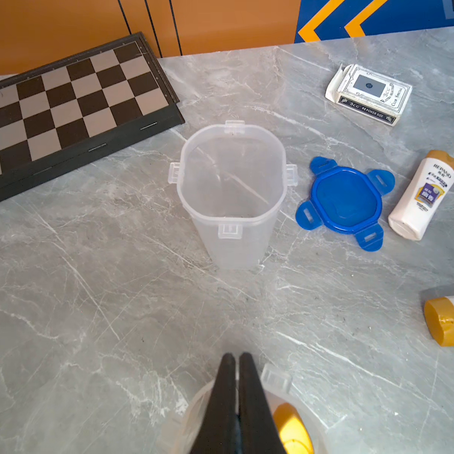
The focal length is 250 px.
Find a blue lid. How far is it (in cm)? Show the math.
Location: (343, 205)
Edge pixels: (310, 196), (381, 211)
Size in the image = √((381 - 310)² + (211 - 196)²) = 73 px
Real size ≈ 8.6 cm
Distance = focal length · real size / size in the image = 250 · 8.6 / 73 = 29.5 cm
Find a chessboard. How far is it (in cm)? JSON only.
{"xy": [13, 131], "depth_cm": 32.6}
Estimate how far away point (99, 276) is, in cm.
29.0
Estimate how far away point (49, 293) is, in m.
0.28
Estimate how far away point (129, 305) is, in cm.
27.7
